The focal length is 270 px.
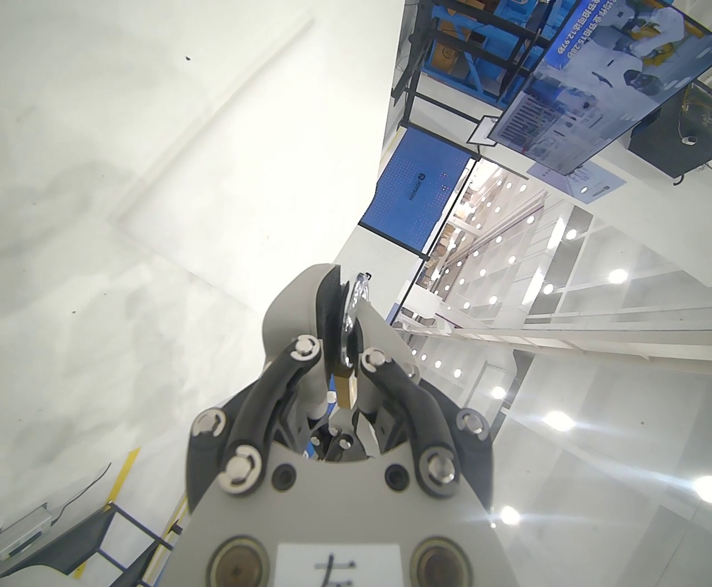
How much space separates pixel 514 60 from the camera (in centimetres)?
179.5

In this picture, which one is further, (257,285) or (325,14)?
(257,285)

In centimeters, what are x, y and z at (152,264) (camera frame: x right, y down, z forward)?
(-13.3, -2.0, 17.9)

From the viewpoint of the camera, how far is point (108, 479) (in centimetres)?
151.9

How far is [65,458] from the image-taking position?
7.89 inches

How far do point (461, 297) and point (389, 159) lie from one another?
20.633 feet

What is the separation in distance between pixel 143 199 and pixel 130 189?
1.0cm

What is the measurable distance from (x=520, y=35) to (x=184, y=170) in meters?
2.532

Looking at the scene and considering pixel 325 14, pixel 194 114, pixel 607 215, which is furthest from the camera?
pixel 607 215

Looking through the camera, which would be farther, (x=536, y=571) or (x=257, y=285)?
(x=536, y=571)

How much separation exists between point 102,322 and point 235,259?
124mm

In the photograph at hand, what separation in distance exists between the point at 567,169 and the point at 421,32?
1669mm

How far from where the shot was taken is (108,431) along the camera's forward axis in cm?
23.6

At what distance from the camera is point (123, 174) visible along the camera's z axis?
129 mm

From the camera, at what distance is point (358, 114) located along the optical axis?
1.108ft

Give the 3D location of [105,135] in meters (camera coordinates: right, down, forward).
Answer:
(-0.109, -0.072, 0.112)

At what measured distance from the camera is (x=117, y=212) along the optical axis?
13.7 centimetres

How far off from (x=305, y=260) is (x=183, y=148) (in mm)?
324

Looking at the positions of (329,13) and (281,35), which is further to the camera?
(329,13)

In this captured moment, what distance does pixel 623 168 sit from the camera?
2.154 m

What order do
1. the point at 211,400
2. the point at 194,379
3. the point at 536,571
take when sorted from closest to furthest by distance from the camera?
the point at 194,379
the point at 211,400
the point at 536,571

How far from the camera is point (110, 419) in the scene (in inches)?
9.06

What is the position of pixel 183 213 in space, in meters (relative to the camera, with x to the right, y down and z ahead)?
(-0.111, -0.055, 0.178)
